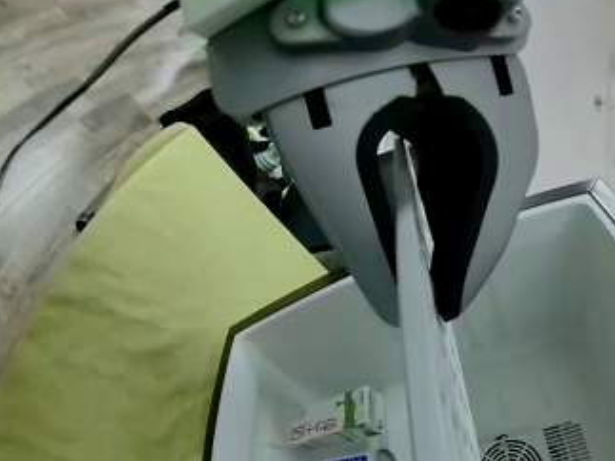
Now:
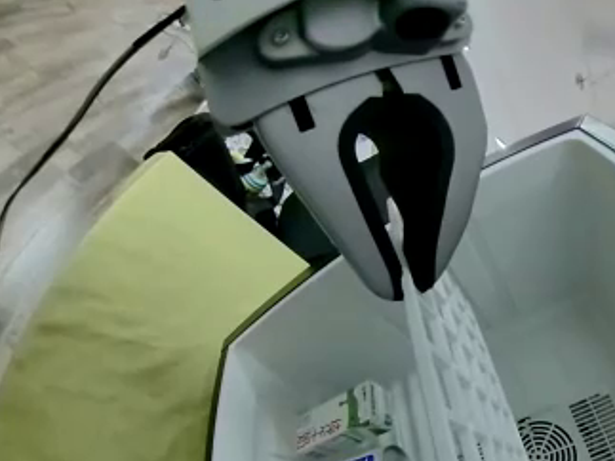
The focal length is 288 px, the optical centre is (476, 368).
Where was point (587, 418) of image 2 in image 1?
[557, 442]
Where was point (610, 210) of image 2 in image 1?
[602, 271]
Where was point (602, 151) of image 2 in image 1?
[602, 218]
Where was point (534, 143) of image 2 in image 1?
[546, 200]
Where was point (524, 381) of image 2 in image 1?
[505, 402]
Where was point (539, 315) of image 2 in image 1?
[527, 343]
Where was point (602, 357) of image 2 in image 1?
[578, 389]
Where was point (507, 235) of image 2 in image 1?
[509, 275]
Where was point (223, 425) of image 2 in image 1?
[226, 413]
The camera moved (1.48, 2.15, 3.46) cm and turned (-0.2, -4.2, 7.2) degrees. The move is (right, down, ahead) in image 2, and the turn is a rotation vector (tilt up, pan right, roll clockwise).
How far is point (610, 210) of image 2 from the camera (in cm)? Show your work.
Same point in image 1: (602, 271)
Lens distortion: too large to triangulate
Depth ≈ 20.0 cm
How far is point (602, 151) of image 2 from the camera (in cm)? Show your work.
Same point in image 1: (602, 218)
Lens distortion: too large to triangulate
Depth ≈ 17.1 cm
